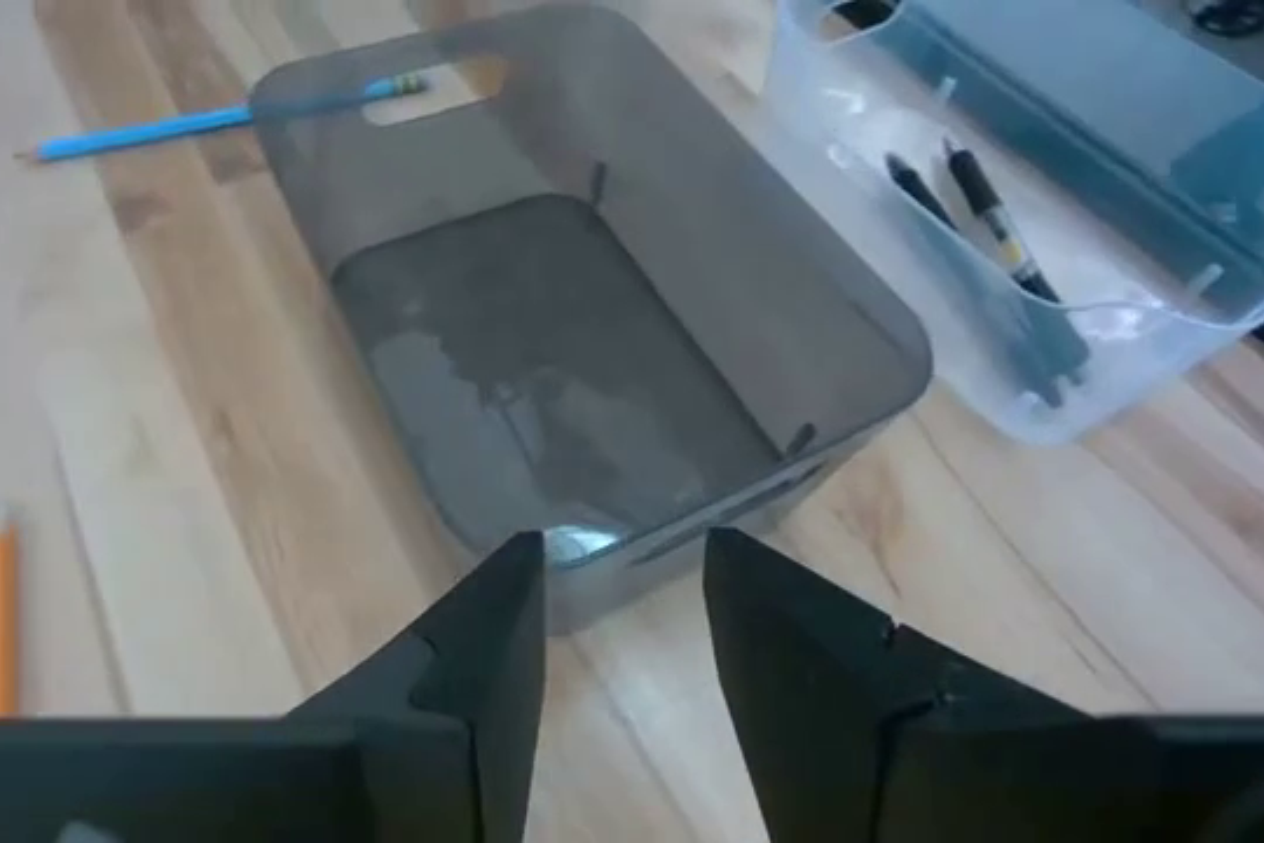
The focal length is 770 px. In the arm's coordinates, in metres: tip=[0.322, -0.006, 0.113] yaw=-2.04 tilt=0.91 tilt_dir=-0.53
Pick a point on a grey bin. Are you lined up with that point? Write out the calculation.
Grey bin: pixel (576, 329)
Spot straight below the gripper: (555, 730)
Offset right in the picture ≈ 0.009 m
Offset up in the picture ≈ 0.149 m
Picture right, in the arm's axes = (cos(yaw), sin(yaw)) = (cos(-2.04), sin(-2.04)) = (-0.452, -0.892)
Picture up, in the arm's axes = (-sin(yaw), cos(yaw)) = (0.892, -0.452)
Move = offset right × picture right + offset up × picture up = 0.009 × (-0.452, -0.892) + 0.149 × (0.892, -0.452) = (0.129, -0.075) m
New position = tip + move = (0.322, -0.006) + (0.129, -0.075) = (0.451, -0.081) m
Length of the move = √(0.129² + (-0.075)²) = 0.149 m
Lined up (within 0.02 m)? 0.149 ≥ 0.02, so no
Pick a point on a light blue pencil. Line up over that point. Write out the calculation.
Light blue pencil: pixel (202, 122)
Spot straight below the gripper: (555, 730)
Offset right in the picture ≈ -0.162 m
Offset up in the picture ≈ 0.258 m
Picture right, in the arm's axes = (cos(yaw), sin(yaw)) = (cos(-2.04), sin(-2.04)) = (-0.452, -0.892)
Picture up, in the arm's axes = (-sin(yaw), cos(yaw)) = (0.892, -0.452)
Move = offset right × picture right + offset up × picture up = -0.162 × (-0.452, -0.892) + 0.258 × (0.892, -0.452) = (0.303, 0.028) m
New position = tip + move = (0.322, -0.006) + (0.303, 0.028) = (0.625, 0.022) m
Length of the move = √(0.303² + 0.028²) = 0.304 m
Lined up before moving (within 0.02 m)? 0.304 ≥ 0.02, so no
